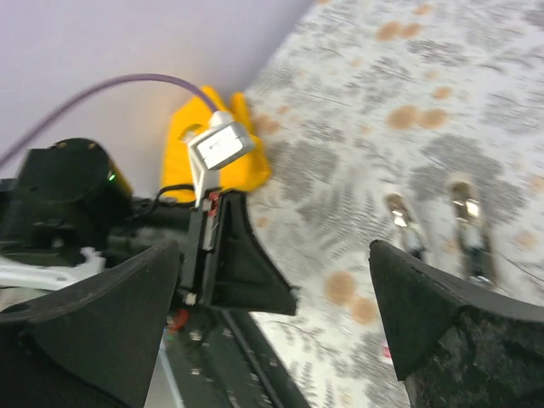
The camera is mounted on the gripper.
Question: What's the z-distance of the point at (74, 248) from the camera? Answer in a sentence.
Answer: From the lens, the point at (74, 248) is about 28.7 centimetres away.

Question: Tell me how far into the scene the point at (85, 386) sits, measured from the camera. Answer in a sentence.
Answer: Relative to the camera, the point at (85, 386) sits at a depth of 7.7 centimetres.

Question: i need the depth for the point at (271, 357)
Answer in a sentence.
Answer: The distance between the lens and the point at (271, 357) is 41.2 centimetres.

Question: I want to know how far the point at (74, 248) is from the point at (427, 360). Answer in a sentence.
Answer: The point at (427, 360) lies at a distance from the point at (74, 248) of about 29.2 centimetres.

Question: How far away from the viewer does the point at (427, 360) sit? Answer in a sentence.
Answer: The estimated depth of the point at (427, 360) from the camera is 9.3 centimetres.

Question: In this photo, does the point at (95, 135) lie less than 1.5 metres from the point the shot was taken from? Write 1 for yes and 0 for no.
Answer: 1

